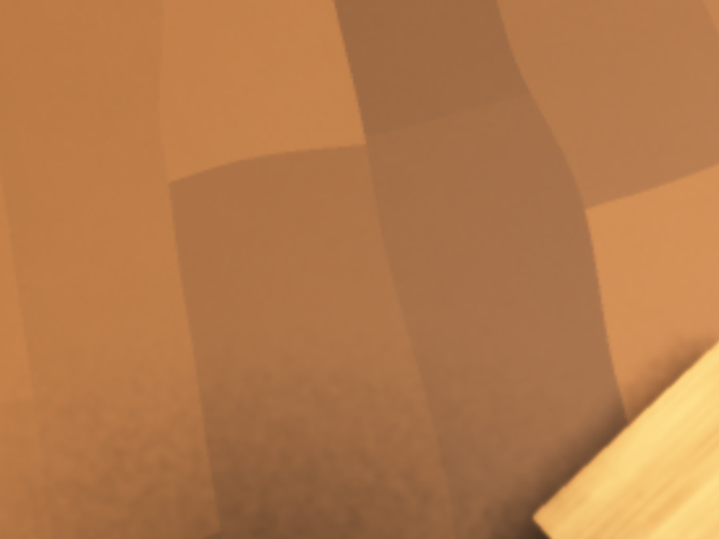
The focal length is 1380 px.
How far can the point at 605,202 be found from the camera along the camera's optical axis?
19.2 cm

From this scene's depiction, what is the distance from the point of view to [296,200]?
202 millimetres

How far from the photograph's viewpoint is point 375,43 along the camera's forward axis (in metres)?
0.206

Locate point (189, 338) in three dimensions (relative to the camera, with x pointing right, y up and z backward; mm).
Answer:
(-24, -10, -201)

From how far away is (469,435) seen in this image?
189 mm

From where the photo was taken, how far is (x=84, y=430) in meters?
0.201

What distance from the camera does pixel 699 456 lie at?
14.6 cm

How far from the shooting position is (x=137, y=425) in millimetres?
199

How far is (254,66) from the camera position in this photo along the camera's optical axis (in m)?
0.209

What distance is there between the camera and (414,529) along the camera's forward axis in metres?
0.188
